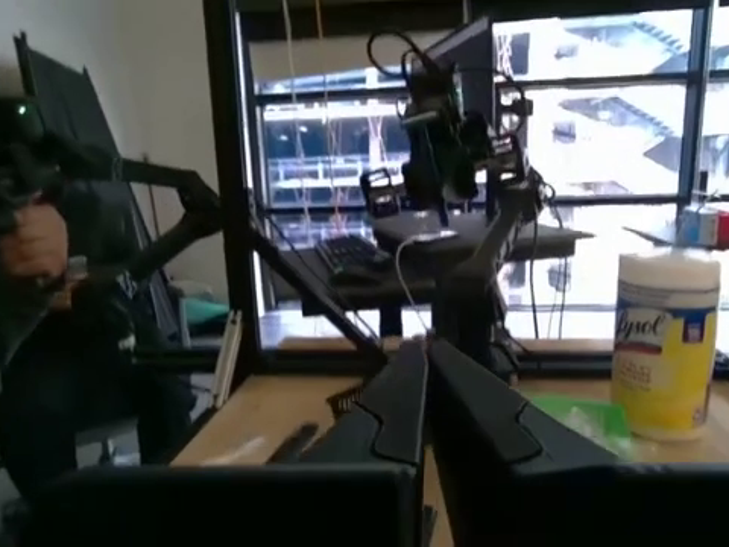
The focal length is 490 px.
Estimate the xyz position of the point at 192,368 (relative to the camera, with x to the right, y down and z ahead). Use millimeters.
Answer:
(-284, 157, 829)

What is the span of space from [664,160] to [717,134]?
1.118 feet

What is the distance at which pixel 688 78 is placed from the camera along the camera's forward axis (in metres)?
2.987

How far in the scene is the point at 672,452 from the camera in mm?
530

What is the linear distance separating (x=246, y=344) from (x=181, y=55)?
2.790m

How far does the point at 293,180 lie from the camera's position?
11.219 feet

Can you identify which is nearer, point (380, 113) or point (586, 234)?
point (586, 234)

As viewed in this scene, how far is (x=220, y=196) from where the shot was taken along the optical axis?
0.743 meters

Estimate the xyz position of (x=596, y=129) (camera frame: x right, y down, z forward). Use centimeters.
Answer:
(151.8, -94.0, 316.3)

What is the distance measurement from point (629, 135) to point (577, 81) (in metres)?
0.492

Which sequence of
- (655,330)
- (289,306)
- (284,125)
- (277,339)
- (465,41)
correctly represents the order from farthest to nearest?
(284,125) > (465,41) > (289,306) > (277,339) > (655,330)

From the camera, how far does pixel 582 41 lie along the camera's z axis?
9.971ft

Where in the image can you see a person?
(12, 304)

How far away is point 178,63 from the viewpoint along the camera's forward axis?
118.83 inches

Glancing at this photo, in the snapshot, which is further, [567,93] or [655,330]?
[567,93]

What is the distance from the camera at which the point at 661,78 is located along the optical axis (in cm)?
301.6

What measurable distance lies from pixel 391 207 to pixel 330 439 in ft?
1.733

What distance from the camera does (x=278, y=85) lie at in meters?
3.243
